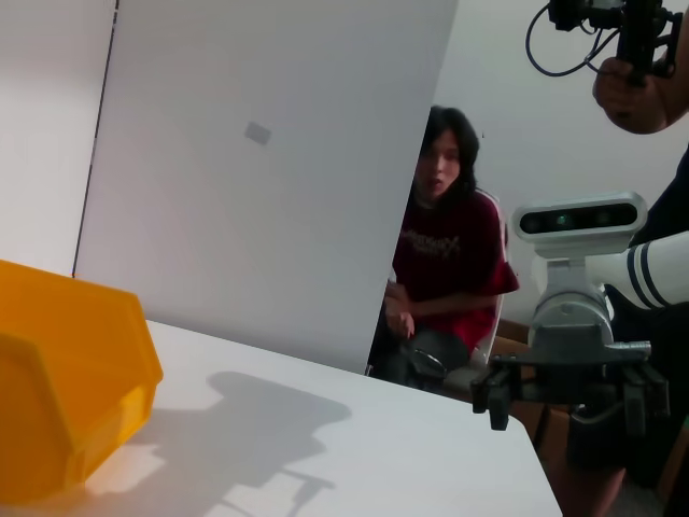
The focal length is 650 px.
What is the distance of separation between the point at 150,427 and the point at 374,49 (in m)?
0.51

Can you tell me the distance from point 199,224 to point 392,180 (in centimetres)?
25.5

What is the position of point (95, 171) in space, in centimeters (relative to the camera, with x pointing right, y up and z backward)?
(-30.7, 11.3, -83.6)

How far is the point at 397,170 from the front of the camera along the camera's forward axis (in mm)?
837

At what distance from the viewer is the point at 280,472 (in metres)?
0.56

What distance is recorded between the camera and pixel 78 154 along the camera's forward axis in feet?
2.60

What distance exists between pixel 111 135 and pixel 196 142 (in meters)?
0.10

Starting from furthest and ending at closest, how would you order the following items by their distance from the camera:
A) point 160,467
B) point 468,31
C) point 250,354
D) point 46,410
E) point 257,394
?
point 468,31 → point 250,354 → point 257,394 → point 160,467 → point 46,410

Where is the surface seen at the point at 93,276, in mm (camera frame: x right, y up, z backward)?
(-320, -20, -864)

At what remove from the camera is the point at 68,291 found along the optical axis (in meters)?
0.54

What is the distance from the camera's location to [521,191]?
2831mm

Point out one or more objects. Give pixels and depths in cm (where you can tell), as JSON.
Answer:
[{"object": "dark red shirt", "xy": [448, 253]}, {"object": "pale wall panel", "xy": [269, 163], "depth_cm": 83.4}]

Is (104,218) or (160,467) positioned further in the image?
(104,218)

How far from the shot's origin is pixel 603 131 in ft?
9.04

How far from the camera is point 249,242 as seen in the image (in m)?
0.85

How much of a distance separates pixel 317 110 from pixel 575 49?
7.164ft

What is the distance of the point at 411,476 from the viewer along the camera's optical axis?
606mm

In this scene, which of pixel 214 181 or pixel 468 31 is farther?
pixel 468 31
